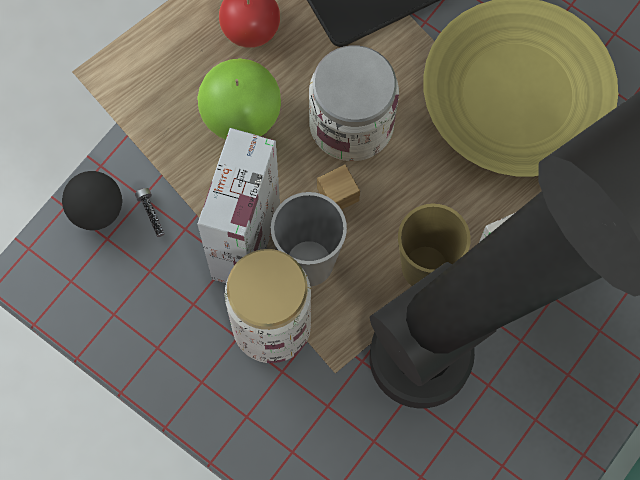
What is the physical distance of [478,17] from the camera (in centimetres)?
132.7

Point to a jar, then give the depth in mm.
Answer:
(353,103), 1212 mm

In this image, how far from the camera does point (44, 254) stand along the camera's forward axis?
127.1cm

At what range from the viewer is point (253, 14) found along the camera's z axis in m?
1.29

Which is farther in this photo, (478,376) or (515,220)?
(478,376)

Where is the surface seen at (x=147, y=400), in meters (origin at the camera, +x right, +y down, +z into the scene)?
(-0.161, 0.150, 1.229)

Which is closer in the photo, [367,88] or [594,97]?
[367,88]

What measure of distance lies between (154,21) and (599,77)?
1.484 ft

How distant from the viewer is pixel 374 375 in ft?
4.00

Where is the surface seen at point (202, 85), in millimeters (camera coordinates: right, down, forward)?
(-113, -148, 1263)

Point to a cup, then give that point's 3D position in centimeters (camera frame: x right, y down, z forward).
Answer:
(310,233), at (-0.9, -0.6, 125.3)

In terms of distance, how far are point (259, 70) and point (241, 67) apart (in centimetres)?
1.8

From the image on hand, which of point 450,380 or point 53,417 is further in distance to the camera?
point 53,417

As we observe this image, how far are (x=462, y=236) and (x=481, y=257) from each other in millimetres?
394

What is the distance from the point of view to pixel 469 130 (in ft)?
4.27

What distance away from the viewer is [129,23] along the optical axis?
218.9cm

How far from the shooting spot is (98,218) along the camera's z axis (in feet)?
4.06

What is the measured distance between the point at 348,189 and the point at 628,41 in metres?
0.34

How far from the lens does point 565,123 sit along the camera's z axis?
1.31 m
